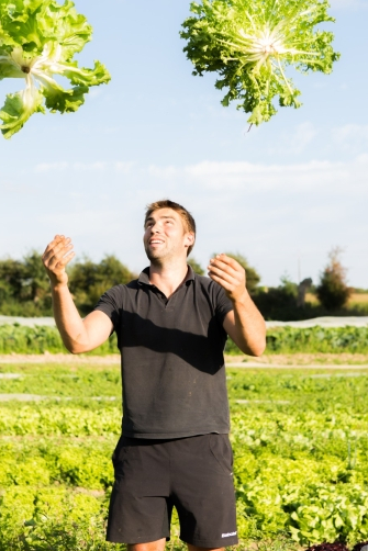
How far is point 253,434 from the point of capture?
31.9 feet

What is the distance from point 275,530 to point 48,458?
126 inches

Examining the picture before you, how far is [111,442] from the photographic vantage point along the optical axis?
9.75 meters

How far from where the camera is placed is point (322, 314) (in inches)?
1560

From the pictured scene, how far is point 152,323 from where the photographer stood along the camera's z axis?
4.18 meters

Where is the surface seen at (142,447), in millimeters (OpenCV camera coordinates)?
(-207, 852, 4031)

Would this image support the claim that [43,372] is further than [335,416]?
Yes

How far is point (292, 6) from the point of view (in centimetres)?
489

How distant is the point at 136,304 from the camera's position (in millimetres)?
4263

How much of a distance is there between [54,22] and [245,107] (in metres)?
1.35

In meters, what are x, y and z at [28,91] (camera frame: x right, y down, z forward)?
(-0.75, -0.88, 3.87)

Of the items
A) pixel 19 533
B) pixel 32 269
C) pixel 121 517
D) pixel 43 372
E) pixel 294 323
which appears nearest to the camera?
pixel 121 517

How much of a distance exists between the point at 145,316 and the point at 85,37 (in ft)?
4.68

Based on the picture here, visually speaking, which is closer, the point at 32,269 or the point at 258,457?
the point at 258,457

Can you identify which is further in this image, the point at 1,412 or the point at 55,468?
the point at 1,412

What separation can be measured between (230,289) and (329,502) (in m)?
3.34

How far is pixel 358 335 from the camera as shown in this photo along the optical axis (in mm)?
26146

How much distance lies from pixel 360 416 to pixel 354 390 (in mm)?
3998

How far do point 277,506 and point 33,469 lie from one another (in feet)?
8.53

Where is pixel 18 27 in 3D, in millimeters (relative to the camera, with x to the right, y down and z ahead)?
(-761, -1137, 3709)

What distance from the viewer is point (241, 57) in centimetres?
464

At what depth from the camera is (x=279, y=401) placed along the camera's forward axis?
1445 cm

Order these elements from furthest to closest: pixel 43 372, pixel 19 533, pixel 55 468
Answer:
pixel 43 372 > pixel 55 468 > pixel 19 533
